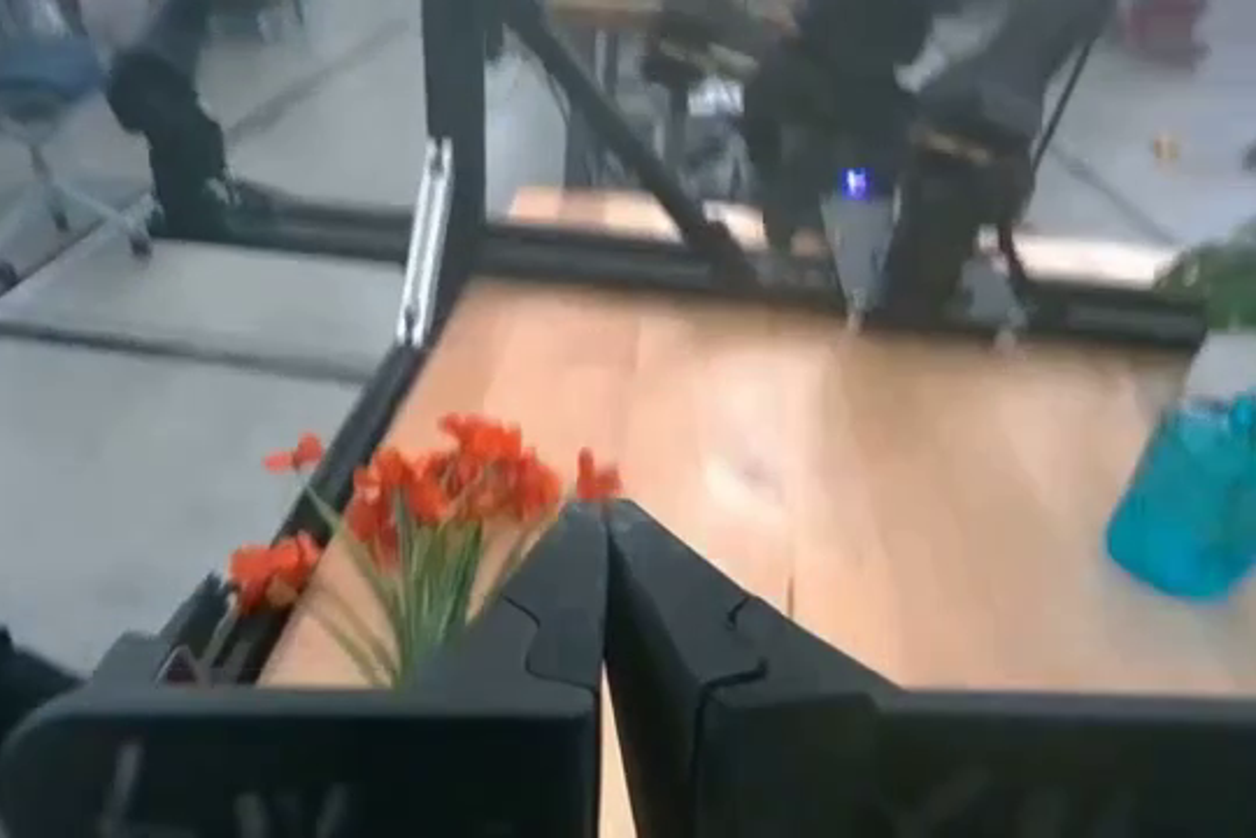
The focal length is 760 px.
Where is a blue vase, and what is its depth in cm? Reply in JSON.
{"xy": [1185, 536], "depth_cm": 36.2}
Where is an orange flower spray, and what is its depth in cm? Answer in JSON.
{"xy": [457, 501], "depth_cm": 36.7}
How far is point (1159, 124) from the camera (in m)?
3.197
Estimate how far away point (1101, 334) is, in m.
0.543
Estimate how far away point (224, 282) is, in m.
2.161
